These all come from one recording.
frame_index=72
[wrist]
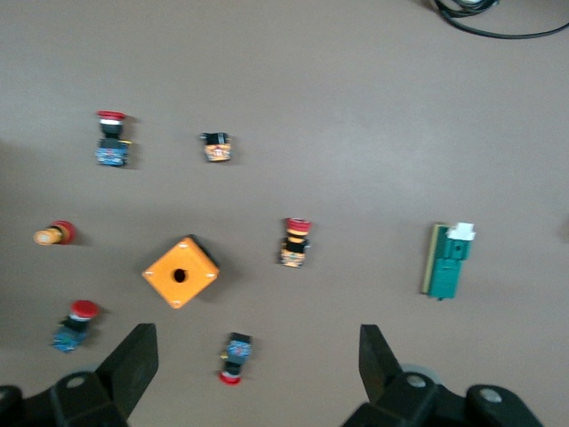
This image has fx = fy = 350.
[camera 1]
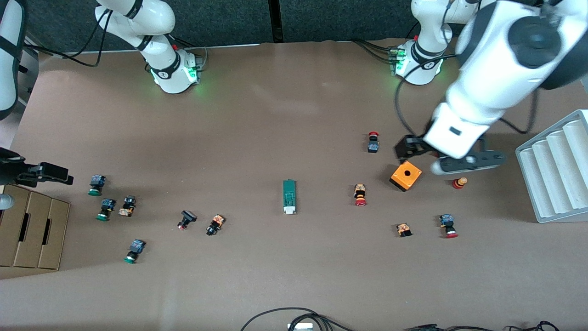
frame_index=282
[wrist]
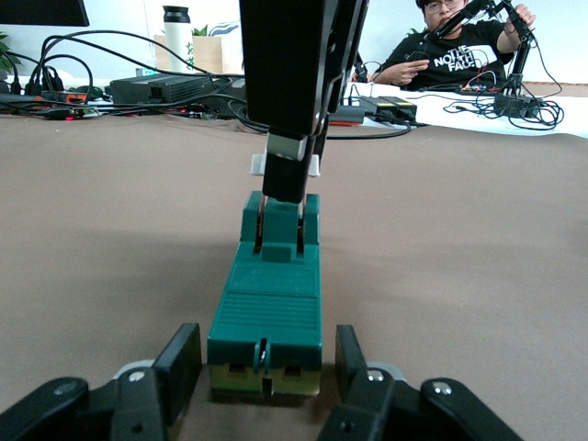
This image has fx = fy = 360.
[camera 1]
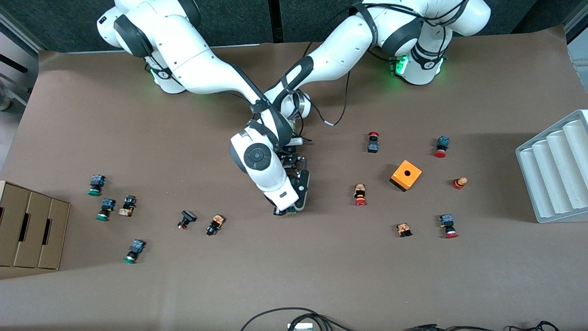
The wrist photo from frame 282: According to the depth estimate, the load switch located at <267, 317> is 0.142 metres from the camera.
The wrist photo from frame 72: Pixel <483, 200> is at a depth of 0.580 metres.
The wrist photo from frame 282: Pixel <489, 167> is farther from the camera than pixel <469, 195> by 0.084 metres.
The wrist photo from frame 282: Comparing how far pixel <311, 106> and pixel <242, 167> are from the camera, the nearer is pixel <311, 106>.
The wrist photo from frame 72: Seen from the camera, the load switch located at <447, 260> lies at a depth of 0.557 metres.
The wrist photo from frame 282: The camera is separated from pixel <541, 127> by 0.665 metres.
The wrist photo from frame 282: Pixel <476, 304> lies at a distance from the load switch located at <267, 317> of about 0.124 metres.
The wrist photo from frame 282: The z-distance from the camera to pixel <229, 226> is 0.273 metres.
